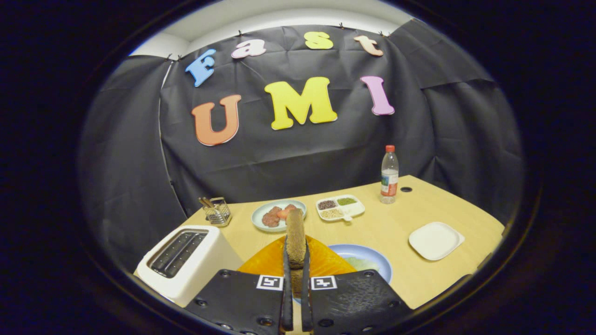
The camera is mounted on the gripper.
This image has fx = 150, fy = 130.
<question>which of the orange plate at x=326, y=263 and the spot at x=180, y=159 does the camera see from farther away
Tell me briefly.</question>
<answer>The spot at x=180, y=159.</answer>
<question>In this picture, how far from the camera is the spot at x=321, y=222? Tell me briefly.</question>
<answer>Looks like 0.449 m.</answer>
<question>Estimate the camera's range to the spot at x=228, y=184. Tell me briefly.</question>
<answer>It's roughly 0.762 m from the lens.</answer>
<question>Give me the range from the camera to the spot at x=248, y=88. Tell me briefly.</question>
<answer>0.683 m, roughly.</answer>
